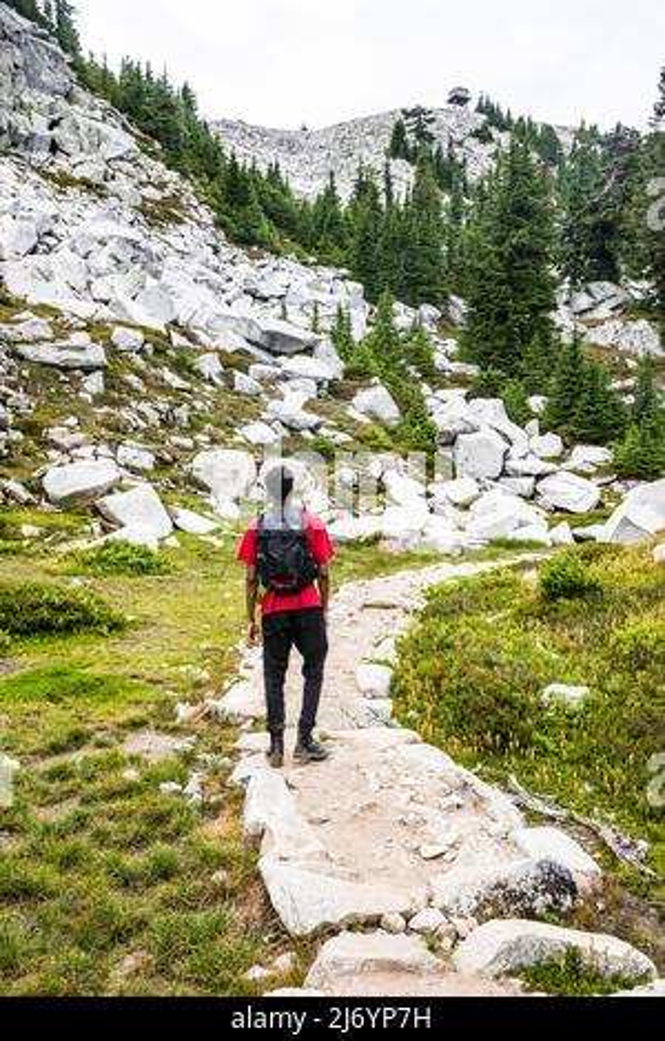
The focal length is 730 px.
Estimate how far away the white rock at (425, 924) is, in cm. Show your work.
Edges: (408, 924), (446, 924)
Physical size ≈ 23.7 cm
Apparent size = 446 − 408 = 38 px
Depth = focal length × physical size / apparent size = 730 × 23.7 / 38 = 455.3 cm
